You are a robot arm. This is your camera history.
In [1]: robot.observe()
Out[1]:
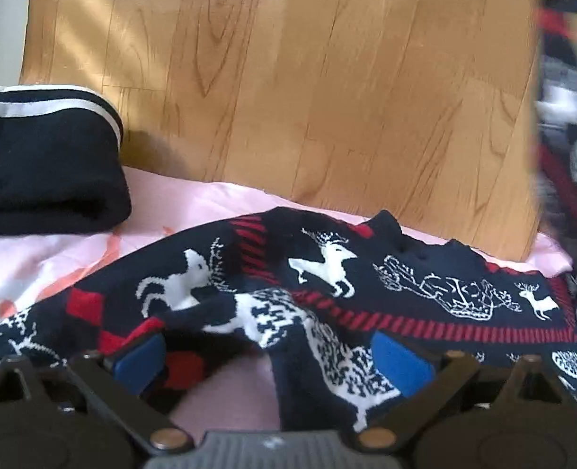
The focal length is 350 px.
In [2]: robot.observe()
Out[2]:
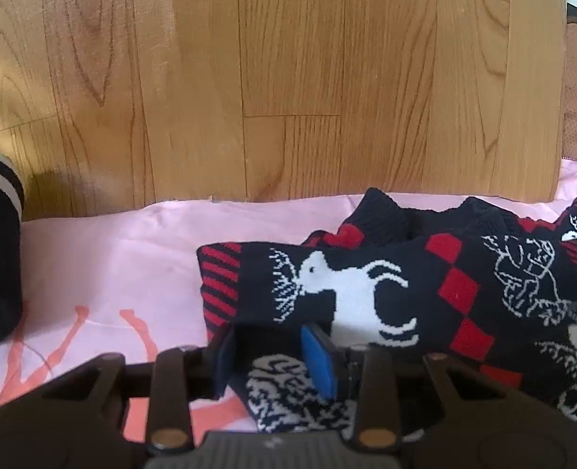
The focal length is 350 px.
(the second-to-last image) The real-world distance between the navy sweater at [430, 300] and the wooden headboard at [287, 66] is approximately 0.289 m.
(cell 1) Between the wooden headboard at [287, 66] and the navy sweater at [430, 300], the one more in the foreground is the navy sweater.
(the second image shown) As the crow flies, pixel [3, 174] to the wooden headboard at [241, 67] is 0.225 m.
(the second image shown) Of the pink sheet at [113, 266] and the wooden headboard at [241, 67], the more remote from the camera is the wooden headboard.
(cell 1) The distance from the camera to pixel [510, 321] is 0.274 m.
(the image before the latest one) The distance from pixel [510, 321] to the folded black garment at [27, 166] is 0.441 m.
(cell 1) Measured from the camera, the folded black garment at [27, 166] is 0.231 m away.
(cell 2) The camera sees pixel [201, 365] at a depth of 0.097 m.
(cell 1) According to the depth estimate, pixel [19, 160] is 0.232 m from the camera.
